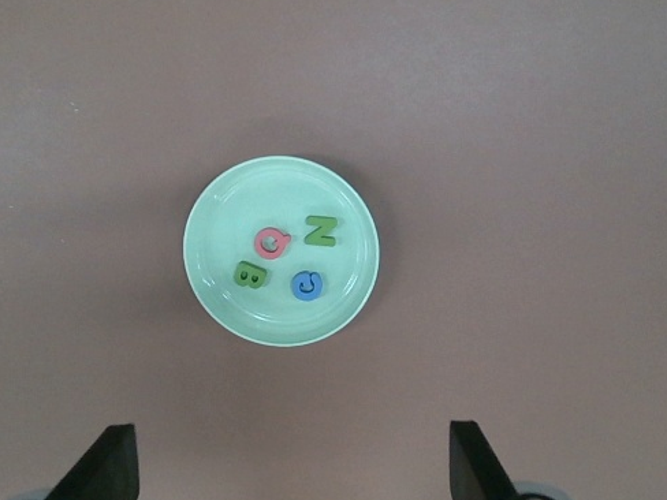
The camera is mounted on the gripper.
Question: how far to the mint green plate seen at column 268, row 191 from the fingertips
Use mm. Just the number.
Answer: 395

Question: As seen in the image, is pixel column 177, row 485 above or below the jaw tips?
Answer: below

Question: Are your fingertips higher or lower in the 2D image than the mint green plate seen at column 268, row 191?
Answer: lower

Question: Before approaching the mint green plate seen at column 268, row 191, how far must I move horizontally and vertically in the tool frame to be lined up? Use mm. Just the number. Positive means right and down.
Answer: [-46, -63]

